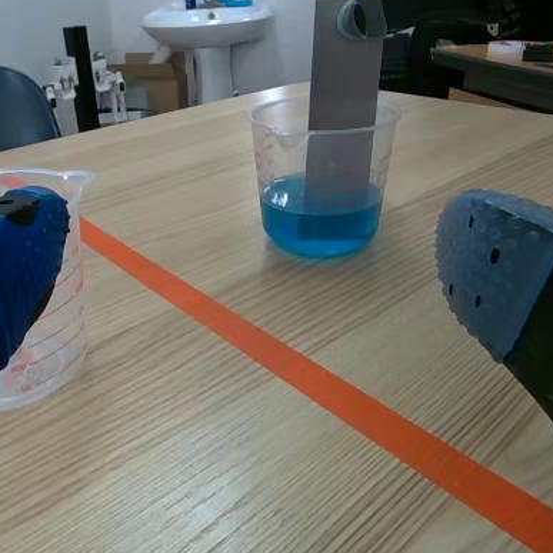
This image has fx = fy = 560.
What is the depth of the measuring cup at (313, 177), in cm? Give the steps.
Real size: about 7.7 cm
Opposite edges: (257, 177), (386, 177)
Apparent size = 386 - 257 = 129 px
Distance from the camera = focal length * real size / apparent size = 560 * 7.7 / 129 = 33.4 cm
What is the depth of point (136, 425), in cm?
22.9
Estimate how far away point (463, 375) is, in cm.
24.5
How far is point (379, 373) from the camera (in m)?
0.25
